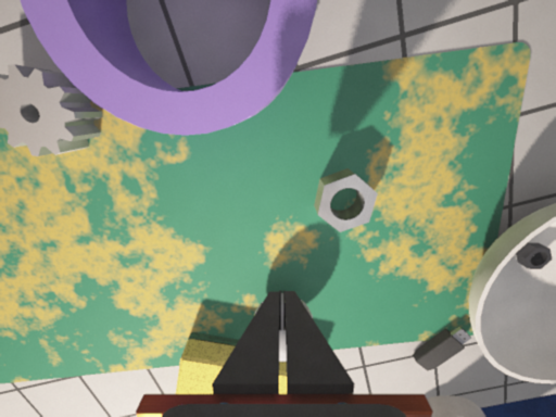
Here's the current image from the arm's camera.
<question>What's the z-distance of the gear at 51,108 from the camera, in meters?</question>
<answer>Approximately 0.134 meters</answer>
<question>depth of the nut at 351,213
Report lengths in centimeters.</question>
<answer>Approximately 17.1 centimeters</answer>
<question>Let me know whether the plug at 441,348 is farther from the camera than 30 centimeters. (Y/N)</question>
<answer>N</answer>
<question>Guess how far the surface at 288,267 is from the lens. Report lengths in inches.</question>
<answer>Approximately 7.7 inches</answer>
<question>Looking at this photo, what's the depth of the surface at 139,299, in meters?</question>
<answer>Approximately 0.204 meters</answer>
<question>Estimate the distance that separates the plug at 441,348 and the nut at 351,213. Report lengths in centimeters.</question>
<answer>Approximately 14.1 centimeters</answer>
